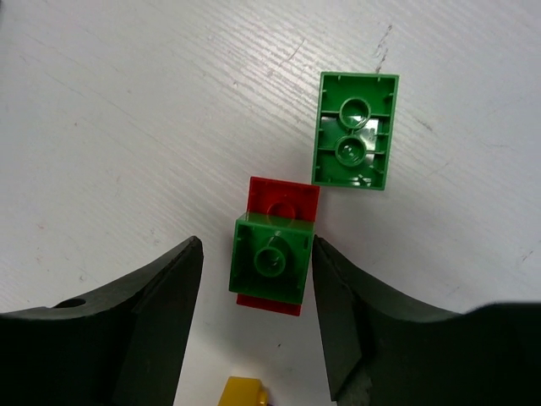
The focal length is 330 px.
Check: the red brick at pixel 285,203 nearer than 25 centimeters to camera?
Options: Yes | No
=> Yes
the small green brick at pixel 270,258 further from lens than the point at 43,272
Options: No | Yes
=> No
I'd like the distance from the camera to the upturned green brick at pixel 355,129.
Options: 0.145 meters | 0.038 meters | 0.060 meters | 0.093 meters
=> 0.145 meters
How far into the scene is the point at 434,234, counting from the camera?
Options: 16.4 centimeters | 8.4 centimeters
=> 16.4 centimeters
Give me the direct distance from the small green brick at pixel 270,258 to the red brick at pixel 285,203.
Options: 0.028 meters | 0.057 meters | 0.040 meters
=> 0.028 meters
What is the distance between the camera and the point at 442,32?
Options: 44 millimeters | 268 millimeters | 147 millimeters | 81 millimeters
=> 147 millimeters
